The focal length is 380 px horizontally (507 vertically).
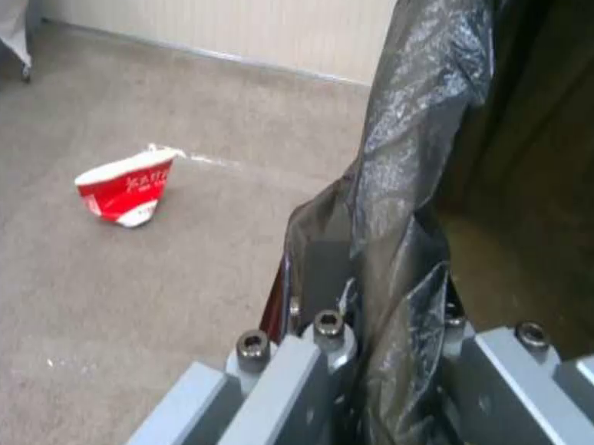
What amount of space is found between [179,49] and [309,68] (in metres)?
0.389

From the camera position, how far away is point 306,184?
2.741 feet

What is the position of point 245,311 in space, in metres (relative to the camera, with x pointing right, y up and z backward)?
(-0.080, -0.106, -0.594)

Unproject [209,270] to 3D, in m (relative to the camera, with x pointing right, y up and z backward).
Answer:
(-0.145, -0.060, -0.632)

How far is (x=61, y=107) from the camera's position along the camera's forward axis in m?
0.844

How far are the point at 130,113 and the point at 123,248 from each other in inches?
13.66

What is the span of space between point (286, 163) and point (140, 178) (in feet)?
1.095

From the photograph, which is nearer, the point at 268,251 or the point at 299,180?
the point at 268,251

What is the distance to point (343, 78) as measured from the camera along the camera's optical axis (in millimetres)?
1196

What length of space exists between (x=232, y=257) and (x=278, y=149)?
304 mm

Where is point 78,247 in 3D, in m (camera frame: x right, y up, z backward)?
(-0.348, -0.030, -0.614)

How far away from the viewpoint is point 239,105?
995 millimetres

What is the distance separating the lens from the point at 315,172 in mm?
873

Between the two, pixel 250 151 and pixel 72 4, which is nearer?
pixel 250 151

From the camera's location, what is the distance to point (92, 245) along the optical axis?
62.0 centimetres

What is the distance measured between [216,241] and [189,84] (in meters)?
0.475

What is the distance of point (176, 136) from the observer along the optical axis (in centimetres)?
85.8

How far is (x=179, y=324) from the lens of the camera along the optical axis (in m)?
0.557

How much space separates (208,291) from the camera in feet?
1.983

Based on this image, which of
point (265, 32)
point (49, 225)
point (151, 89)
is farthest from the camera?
point (265, 32)

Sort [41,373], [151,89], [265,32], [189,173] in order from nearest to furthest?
[41,373] → [189,173] → [151,89] → [265,32]

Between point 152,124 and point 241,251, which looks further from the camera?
point 152,124

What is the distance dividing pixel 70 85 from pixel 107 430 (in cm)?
69.4
